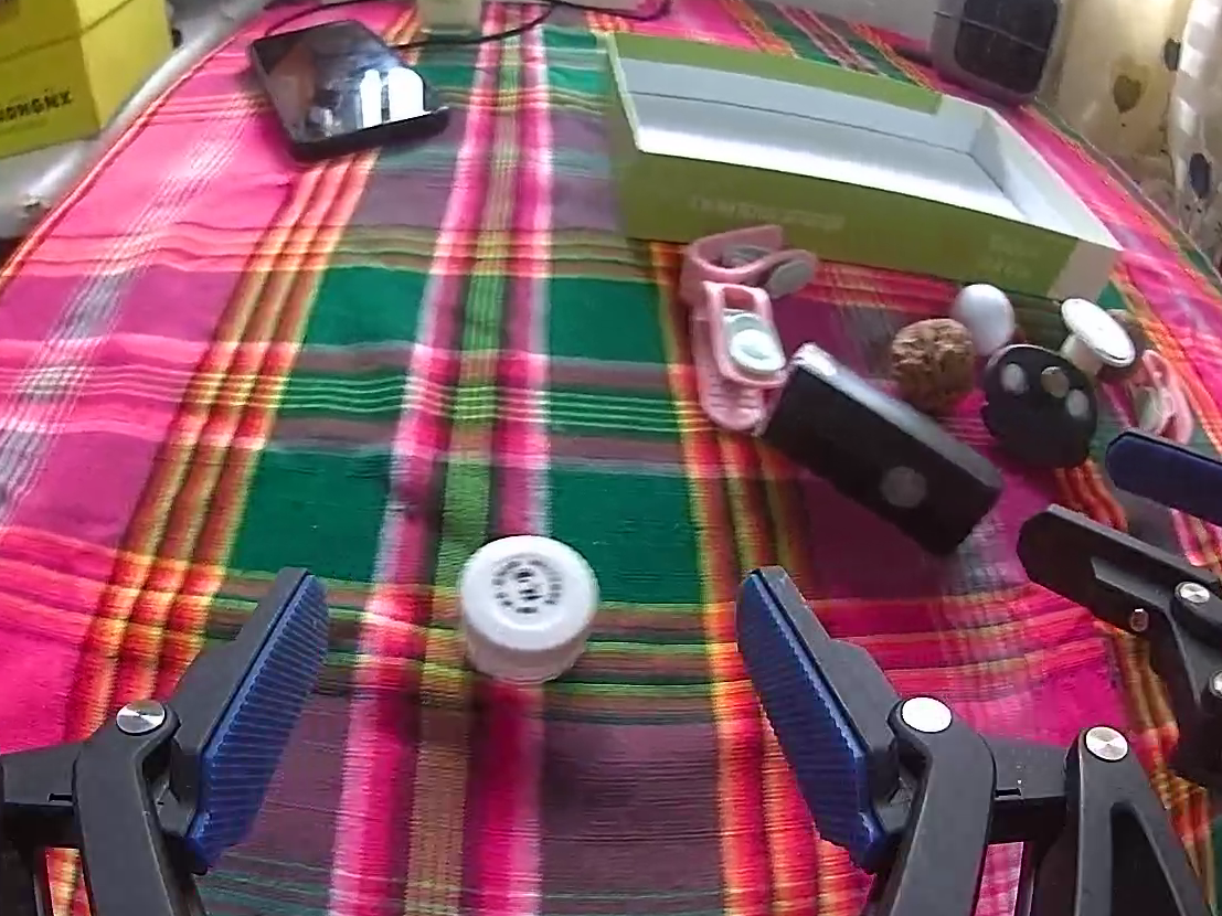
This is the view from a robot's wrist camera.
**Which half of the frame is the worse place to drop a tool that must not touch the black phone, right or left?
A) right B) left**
B

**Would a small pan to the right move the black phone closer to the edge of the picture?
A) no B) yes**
B

